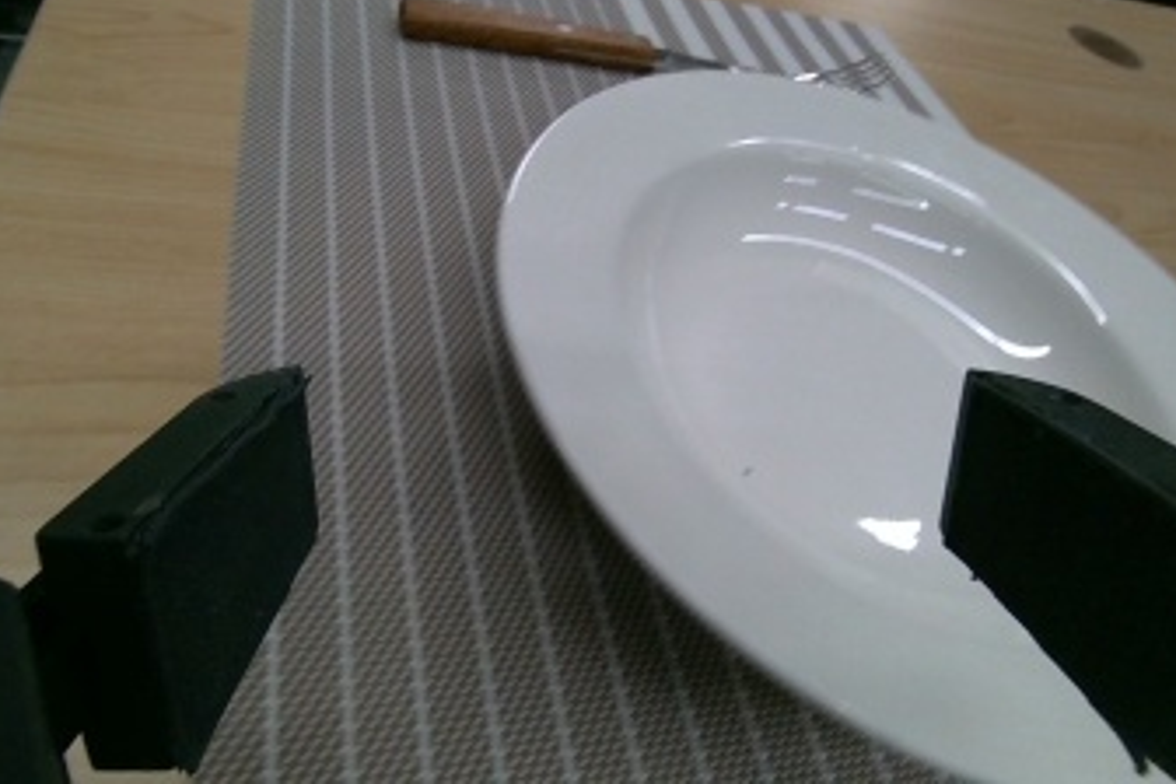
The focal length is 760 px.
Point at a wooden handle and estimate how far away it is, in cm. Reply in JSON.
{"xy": [442, 22], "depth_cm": 27.5}
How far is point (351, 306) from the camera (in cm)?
19.1
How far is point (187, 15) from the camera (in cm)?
25.6
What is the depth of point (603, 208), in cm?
18.8
